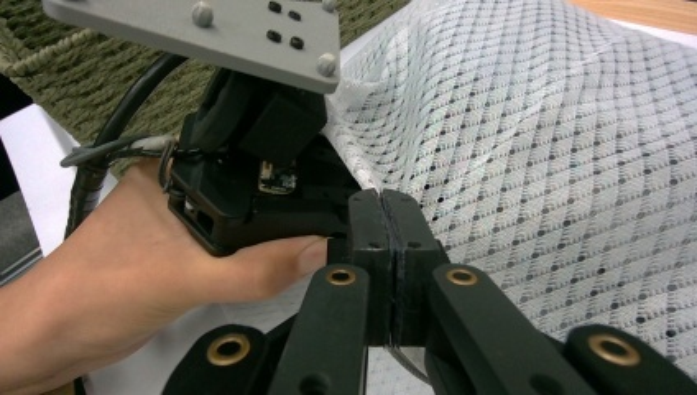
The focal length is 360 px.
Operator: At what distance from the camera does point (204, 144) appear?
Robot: 5.0 inches
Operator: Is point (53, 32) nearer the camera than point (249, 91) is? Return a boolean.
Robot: false
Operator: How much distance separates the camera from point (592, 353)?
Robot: 2.1 inches
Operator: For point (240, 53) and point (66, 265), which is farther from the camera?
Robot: point (66, 265)
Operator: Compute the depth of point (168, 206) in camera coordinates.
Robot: 5.8 inches
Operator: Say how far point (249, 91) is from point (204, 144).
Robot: 1.1 inches
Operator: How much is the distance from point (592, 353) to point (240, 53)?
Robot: 3.9 inches
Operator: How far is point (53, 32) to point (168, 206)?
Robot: 16.7 inches
